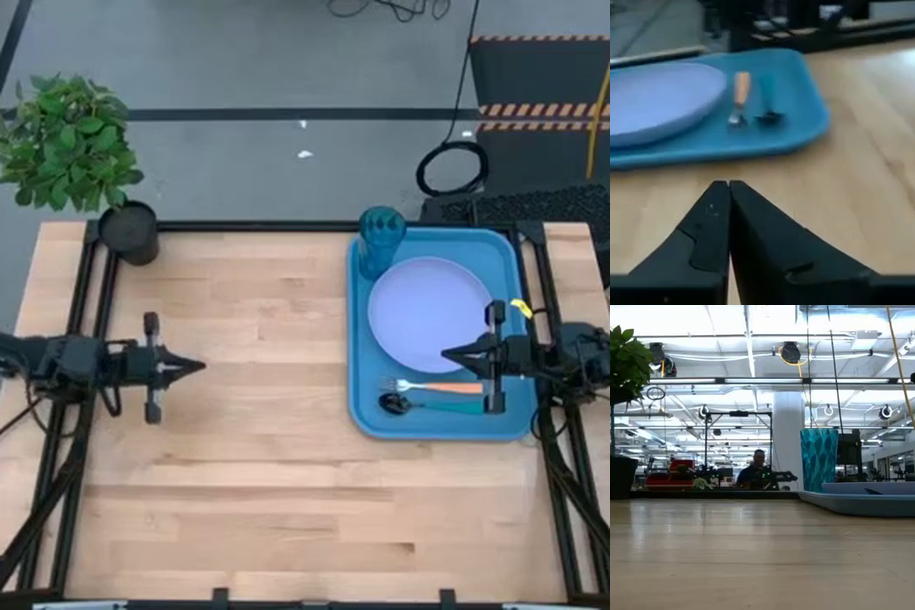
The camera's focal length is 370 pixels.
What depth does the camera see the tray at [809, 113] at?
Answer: 0.466 m, roughly.
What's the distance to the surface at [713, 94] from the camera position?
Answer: 0.522 m from the camera.
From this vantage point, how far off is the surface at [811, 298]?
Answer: Maybe 0.053 m.
